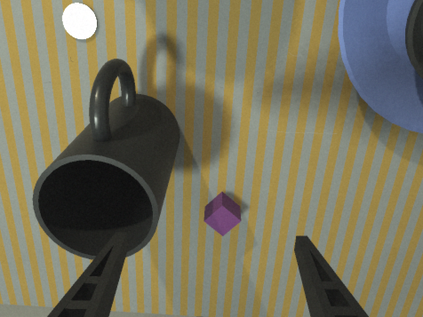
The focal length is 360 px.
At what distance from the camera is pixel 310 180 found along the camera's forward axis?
0.303 m

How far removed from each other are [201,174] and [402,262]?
0.206 meters

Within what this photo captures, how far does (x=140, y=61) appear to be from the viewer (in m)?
0.263

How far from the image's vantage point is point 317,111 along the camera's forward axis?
0.907ft

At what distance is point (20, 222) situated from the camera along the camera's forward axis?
0.330m

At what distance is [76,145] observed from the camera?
0.191 m

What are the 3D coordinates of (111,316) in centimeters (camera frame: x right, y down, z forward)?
(-17.5, 27.6, 63.8)

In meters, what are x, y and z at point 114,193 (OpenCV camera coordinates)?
(-0.071, 0.025, 0.261)

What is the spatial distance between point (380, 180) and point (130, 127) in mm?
211

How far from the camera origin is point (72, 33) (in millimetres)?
253

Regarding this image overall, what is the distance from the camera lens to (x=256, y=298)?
1.192 ft

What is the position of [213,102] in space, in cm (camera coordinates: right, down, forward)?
(0.2, -4.3, 27.5)

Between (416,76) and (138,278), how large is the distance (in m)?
0.297

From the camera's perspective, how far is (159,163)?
8.25 inches

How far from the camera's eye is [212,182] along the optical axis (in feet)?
1.005
